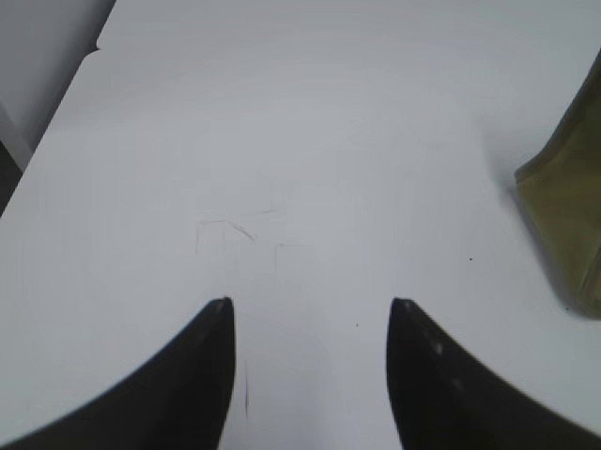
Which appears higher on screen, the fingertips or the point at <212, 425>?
the fingertips
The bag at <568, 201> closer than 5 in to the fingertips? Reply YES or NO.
NO
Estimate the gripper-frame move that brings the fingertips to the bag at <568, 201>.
8.3 in to the right, 2.1 in down, 10.0 in forward
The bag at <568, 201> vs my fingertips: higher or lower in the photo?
higher
